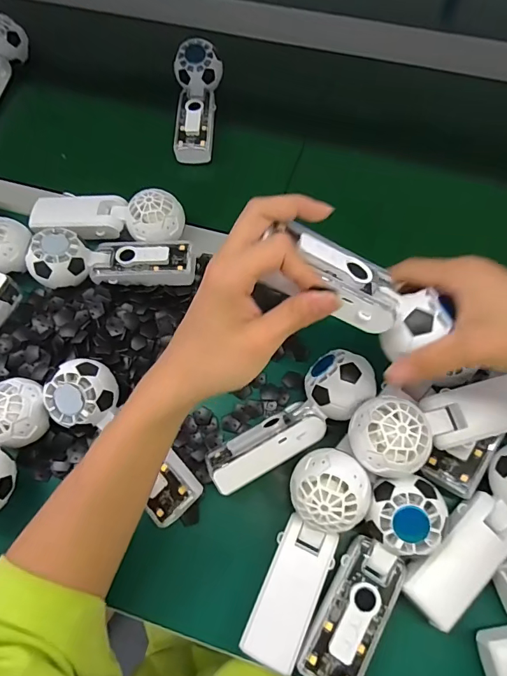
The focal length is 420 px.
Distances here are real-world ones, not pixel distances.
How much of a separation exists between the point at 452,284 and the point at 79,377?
0.309 metres

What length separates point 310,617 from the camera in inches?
13.04

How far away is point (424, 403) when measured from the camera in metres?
0.350

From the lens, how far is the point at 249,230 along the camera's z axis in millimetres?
268

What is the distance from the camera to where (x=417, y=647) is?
0.352m

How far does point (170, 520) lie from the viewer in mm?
367

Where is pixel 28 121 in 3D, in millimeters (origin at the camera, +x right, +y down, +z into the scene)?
(-374, -359, 702)

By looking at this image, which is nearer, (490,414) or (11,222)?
(490,414)

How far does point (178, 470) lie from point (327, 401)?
145 millimetres

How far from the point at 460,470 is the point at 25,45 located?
781mm

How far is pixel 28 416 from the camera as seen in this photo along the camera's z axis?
14.99 inches

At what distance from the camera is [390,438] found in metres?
0.318

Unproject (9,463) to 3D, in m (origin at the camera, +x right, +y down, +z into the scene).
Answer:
(-0.210, 0.108, 0.364)

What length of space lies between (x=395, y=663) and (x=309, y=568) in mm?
112

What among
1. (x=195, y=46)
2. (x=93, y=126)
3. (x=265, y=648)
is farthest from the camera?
(x=93, y=126)

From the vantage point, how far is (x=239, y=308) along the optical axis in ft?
0.819

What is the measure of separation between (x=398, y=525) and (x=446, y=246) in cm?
50.6

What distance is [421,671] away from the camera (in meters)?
0.344

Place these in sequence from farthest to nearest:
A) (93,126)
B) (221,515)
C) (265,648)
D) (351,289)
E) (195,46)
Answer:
(93,126) > (195,46) > (221,515) > (265,648) > (351,289)

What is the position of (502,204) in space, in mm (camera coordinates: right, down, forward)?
(379, -204, 643)

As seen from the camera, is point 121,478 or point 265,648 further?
point 265,648

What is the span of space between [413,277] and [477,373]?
5.83 inches
